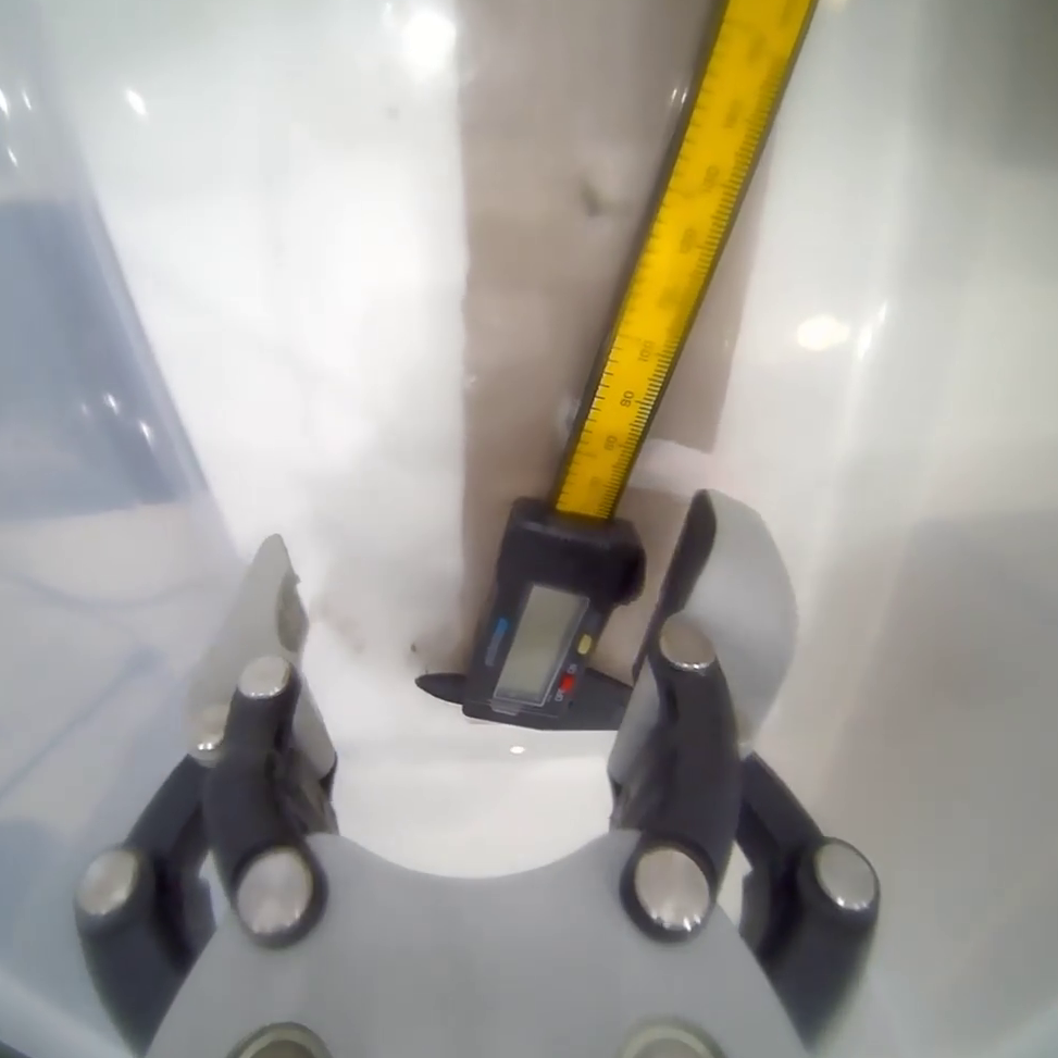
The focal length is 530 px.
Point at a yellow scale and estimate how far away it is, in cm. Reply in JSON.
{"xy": [763, 21], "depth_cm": 7.7}
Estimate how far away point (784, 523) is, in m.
0.130
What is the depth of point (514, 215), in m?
0.100
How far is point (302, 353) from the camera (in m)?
0.116
